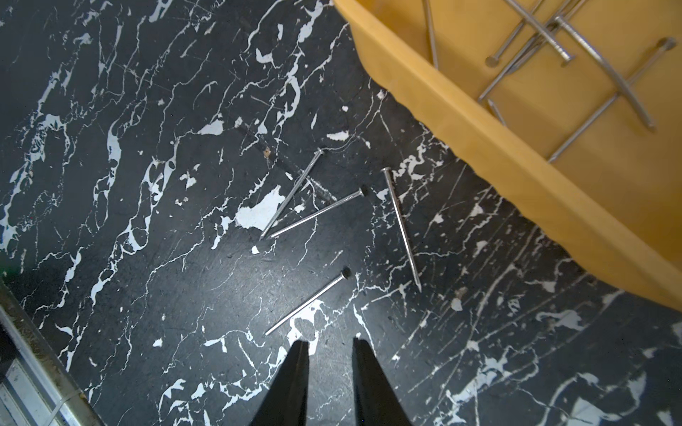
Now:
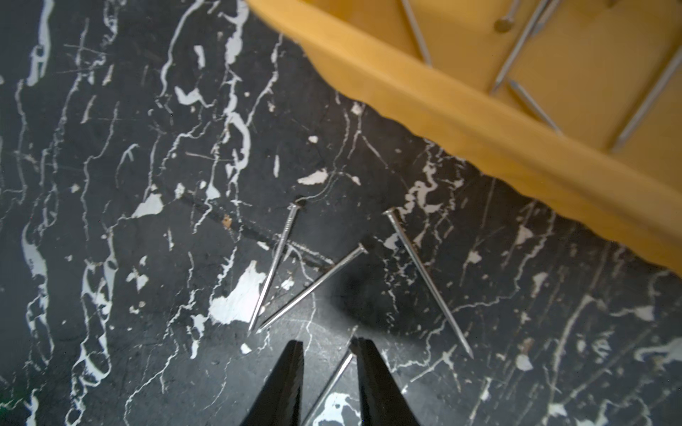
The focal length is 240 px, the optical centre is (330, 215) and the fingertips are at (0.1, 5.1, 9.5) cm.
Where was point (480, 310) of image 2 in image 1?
[433, 258]
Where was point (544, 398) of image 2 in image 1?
[465, 335]
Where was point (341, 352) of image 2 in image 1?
[326, 269]
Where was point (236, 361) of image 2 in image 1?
[245, 258]
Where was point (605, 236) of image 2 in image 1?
[532, 224]
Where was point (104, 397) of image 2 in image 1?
[135, 265]
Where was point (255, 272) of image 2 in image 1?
[277, 194]
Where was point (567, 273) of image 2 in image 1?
[501, 245]
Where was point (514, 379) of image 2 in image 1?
[447, 315]
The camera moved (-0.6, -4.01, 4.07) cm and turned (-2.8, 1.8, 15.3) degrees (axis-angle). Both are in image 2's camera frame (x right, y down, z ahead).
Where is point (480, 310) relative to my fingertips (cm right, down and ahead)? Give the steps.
In image 1: (433, 258)
Lens distortion: small
With the camera's turn undone = (433, 258) rotated by (2.8, -1.8, -15.3) degrees = (430, 219)
Shift in y = 219 - 310 = -91 px
Pixels from centre = 219 - 215 = 4 px
Depth = (focal length * move down - pixels from centre * move ahead) / shift = (240 * (-4.01) - 4 * 4.07) / (-91) = (-962.4 - 16.28) / (-91) = -978.68 / (-91) = 10.8 cm
Right of the camera ≈ 6.8 cm
Down from the camera ≈ 4.0 cm
From the fingertips = (right, down, depth) - fingertips = (6.8, 4.0, 10.8) - (0.1, 5.1, 9.5) = (6.7, -1.1, 1.3) cm
If I closed now, would that point be between the fingertips? no
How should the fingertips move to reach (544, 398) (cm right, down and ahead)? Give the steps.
In image 1: (465, 335)
Lens distortion: small
With the camera's turn undone = (465, 335) rotated by (2.8, -1.8, -15.3) degrees = (477, 282)
Shift in y = 282 - 398 = -116 px
Pixels from centre = 282 - 215 = 67 px
Depth = (focal length * move down - pixels from centre * move ahead) / shift = (240 * (-4.01) - 67 * 4.07) / (-116) = (-962.4 - 272.69) / (-116) = -1235.09 / (-116) = 10.6 cm
Right of the camera ≈ 9.5 cm
Down from the camera ≈ 7.6 cm
From the fingertips = (right, down, depth) - fingertips = (9.5, 7.6, 10.6) - (0.1, 5.1, 9.5) = (9.4, 2.5, 1.1) cm
If I closed now, would that point be between the fingertips? no
